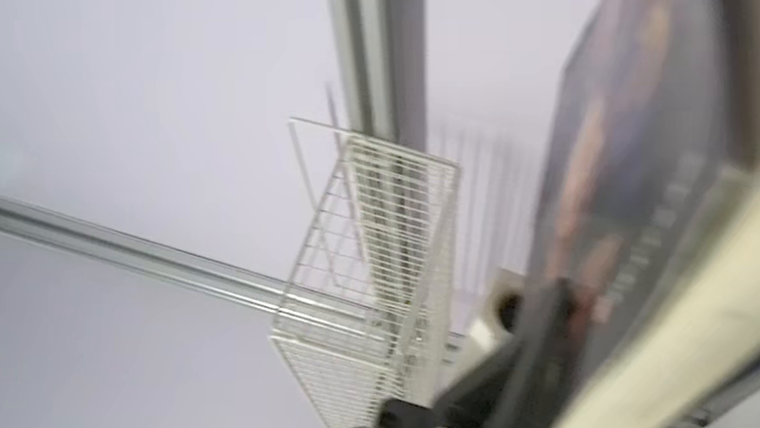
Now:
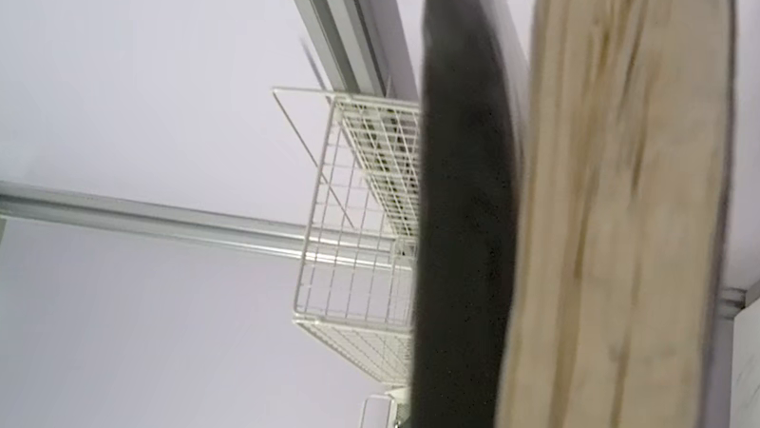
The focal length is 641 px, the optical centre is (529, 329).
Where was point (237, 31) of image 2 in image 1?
[267, 63]
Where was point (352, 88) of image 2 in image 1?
[368, 130]
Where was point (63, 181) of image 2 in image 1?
[46, 197]
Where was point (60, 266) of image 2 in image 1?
[19, 282]
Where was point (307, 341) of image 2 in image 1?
[263, 396]
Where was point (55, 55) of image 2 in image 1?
[79, 60]
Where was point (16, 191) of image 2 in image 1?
out of view
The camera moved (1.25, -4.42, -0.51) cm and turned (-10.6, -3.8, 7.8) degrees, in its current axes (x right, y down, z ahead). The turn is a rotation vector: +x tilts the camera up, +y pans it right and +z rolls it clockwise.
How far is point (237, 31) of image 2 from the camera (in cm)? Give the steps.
In image 1: (267, 63)
Lens distortion: small, but non-square pixels can throw off triangulation
Depth by eye ≈ 42.7 cm
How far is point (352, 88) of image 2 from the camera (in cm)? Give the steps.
In image 1: (368, 130)
Lens distortion: small, but non-square pixels can throw off triangulation
Depth by eye ≈ 42.5 cm
